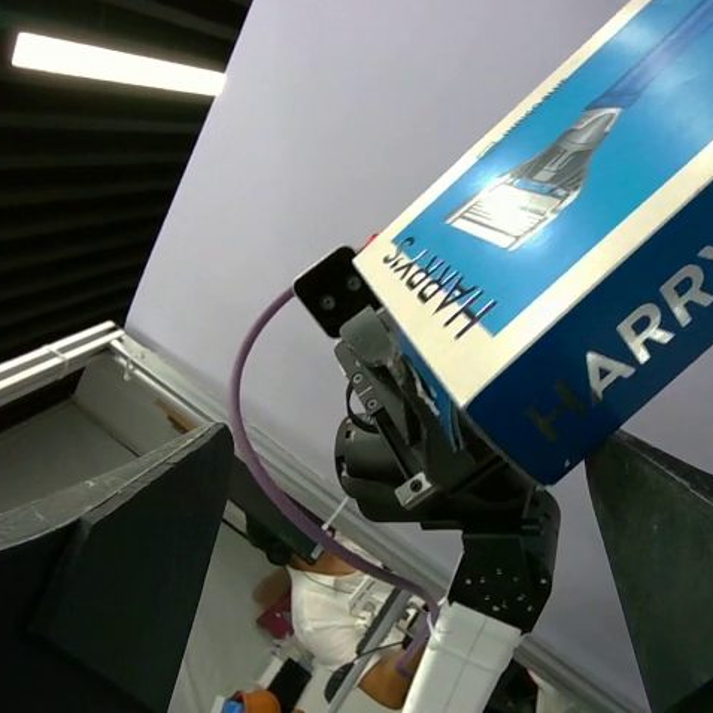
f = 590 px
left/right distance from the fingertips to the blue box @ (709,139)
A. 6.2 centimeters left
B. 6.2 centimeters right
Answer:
B.
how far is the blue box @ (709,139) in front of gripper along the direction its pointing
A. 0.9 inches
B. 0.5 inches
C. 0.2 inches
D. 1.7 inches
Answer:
A.
